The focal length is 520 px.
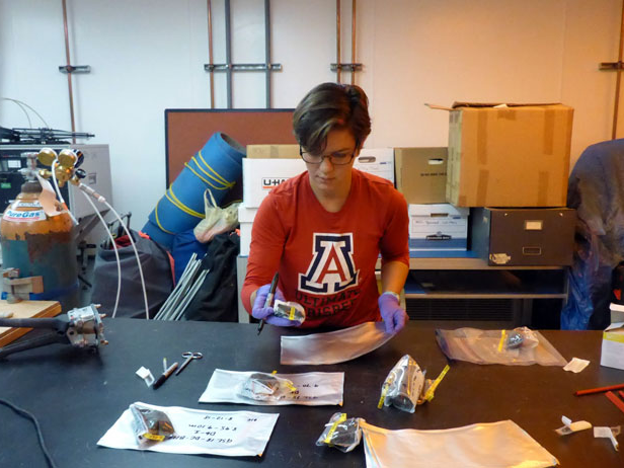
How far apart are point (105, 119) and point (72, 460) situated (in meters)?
2.64

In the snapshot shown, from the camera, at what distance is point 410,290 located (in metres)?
2.41

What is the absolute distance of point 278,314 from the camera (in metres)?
1.11

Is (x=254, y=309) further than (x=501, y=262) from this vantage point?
No

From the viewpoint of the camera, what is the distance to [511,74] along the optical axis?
287cm

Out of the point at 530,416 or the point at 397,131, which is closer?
the point at 530,416

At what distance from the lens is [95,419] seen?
897mm

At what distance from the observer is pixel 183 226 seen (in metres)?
2.63

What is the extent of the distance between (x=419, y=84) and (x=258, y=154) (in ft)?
3.55

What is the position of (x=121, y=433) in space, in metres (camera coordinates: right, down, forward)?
(-0.32, 0.33, 0.86)

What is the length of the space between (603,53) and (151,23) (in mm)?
2494

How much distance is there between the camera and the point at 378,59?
9.52 ft

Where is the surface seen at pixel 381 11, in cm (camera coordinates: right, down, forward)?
(38, -122, 285)

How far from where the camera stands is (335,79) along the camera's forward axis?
9.63 ft

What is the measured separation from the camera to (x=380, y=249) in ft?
4.71

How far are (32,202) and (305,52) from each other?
1.96m

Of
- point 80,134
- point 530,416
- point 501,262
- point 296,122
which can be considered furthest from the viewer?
point 80,134

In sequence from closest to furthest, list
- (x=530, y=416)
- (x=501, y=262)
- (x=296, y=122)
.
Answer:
(x=530, y=416) < (x=296, y=122) < (x=501, y=262)

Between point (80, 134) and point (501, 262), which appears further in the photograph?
point (80, 134)

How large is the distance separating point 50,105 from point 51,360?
7.96 feet

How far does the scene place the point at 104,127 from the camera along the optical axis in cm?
308

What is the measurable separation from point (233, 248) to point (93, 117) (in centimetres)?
132

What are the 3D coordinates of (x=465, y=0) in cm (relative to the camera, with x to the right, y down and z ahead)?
(83, -127, 282)
